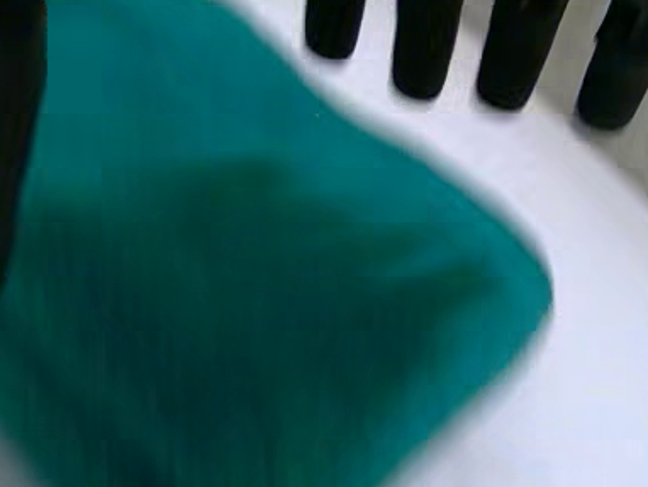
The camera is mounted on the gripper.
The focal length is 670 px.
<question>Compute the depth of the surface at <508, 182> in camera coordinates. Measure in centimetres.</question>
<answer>40.5</answer>
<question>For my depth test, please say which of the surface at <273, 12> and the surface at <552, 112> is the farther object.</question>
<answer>surface at <552, 112></answer>
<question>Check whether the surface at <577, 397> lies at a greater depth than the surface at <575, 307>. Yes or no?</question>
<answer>no</answer>
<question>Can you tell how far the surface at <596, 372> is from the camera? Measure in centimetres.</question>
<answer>29.3</answer>
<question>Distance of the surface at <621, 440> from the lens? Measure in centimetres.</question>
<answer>26.3</answer>
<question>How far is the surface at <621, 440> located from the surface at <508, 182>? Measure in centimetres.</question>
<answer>18.3</answer>
